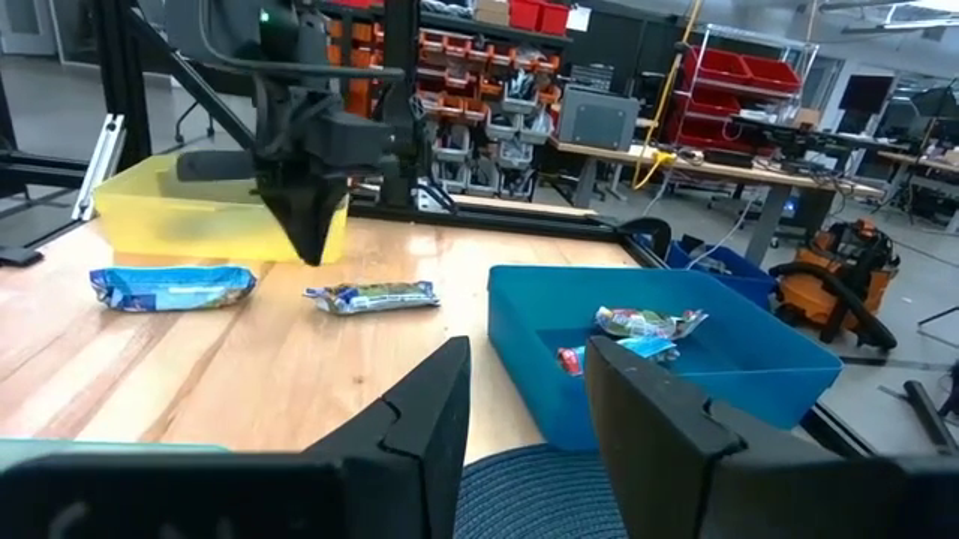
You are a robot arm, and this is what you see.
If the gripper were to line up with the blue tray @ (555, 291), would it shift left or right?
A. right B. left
A.

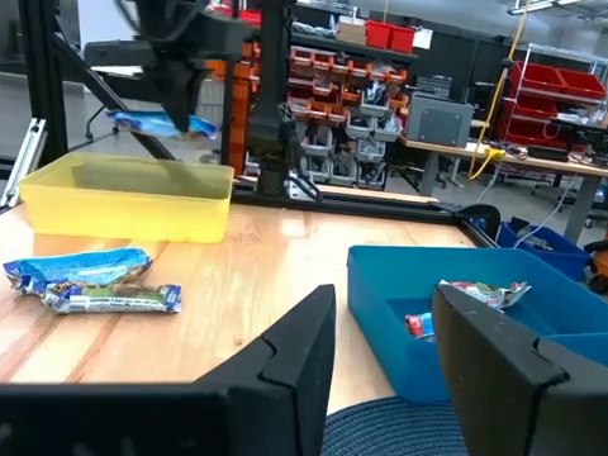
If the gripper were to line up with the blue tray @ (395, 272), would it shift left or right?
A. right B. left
A.

